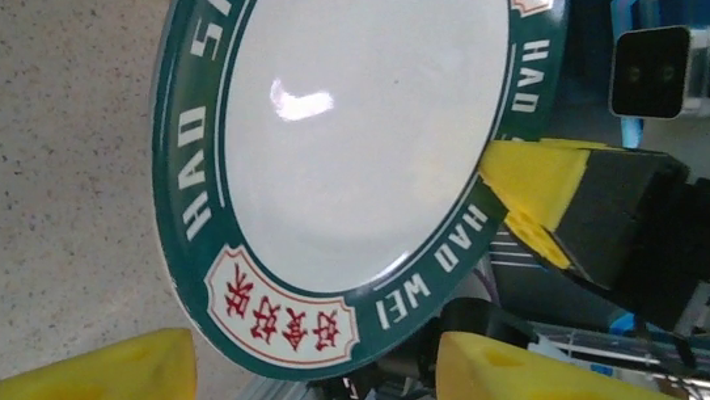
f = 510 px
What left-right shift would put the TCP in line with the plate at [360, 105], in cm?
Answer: right by 1.4
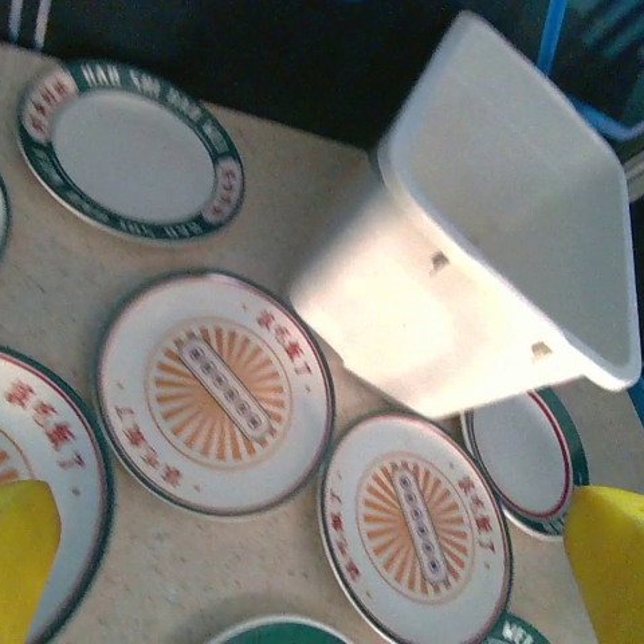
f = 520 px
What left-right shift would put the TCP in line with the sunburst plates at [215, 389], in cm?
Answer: left by 6.7
